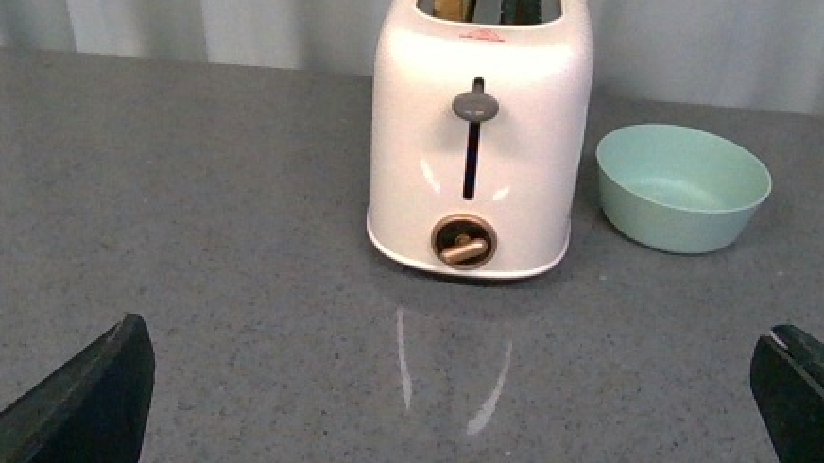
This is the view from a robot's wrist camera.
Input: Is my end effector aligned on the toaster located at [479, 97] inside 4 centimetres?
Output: No.
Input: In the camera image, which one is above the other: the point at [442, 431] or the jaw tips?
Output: The jaw tips.
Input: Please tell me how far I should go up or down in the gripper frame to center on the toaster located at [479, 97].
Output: Down by 8.5 centimetres.
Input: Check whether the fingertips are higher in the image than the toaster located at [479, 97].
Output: No.
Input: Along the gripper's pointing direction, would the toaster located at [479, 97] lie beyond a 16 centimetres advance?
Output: Yes.
